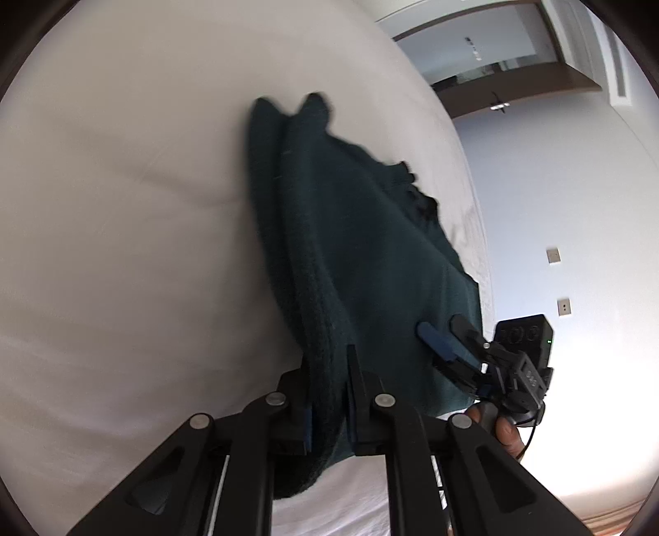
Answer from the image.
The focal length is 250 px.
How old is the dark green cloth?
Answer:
Can't tell from the photo.
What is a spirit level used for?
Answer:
It shows whether a surface is perfectly horizontal or vertical.
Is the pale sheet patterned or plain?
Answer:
Plain, with soft wrinkles.
Which of the spot at pixel (438, 113) or the spot at pixel (211, 379) is the shorter distance from the camera?
Answer:
the spot at pixel (211, 379)
The white bed sheet @ (123, 206) is how far from the camera? Use centimeters.
Answer:
8.1cm
Compared with the spot at pixel (484, 253), is the spot at pixel (188, 185) farther from the camera?
Answer:
nope
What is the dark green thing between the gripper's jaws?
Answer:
It is a piece of soft fabric, possibly a garment or towel.
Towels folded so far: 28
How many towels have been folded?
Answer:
28 towels.
please estimate depth for the spot at pixel (484, 117)
Use centimeters.
Answer:
157.7cm
